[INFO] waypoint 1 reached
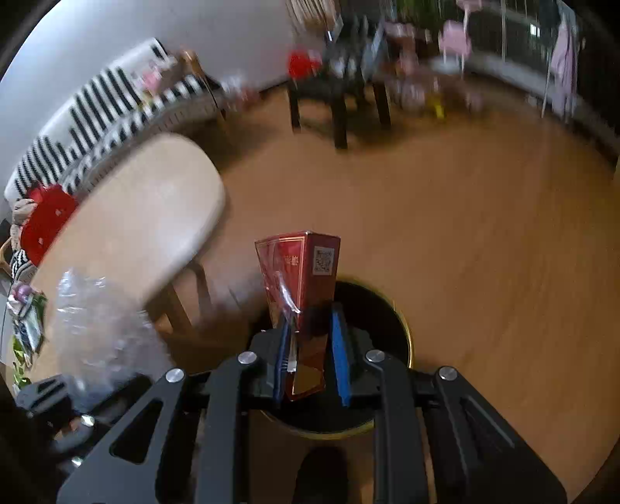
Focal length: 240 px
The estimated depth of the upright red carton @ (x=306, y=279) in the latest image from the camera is 0.12 m.
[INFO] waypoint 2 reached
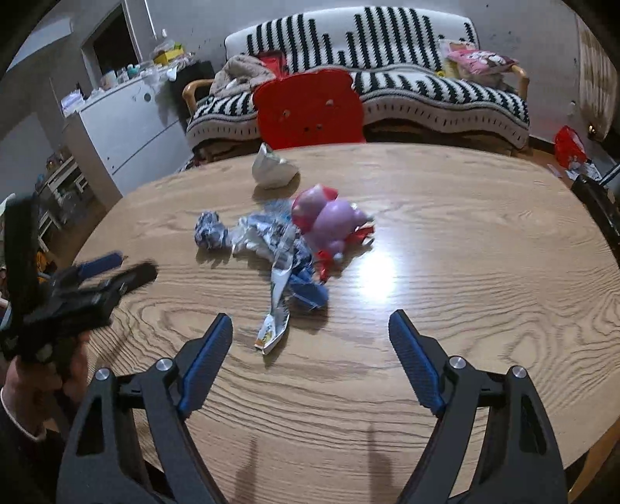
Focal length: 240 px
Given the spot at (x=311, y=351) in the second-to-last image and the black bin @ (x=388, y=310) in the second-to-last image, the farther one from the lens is the black bin @ (x=388, y=310) in the second-to-last image.
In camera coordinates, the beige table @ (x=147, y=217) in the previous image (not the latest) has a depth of 0.24 m.
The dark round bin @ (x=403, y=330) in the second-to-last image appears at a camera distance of 0.29 m.
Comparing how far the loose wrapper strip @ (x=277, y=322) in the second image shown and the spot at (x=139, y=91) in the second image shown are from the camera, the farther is the spot at (x=139, y=91) in the second image shown.
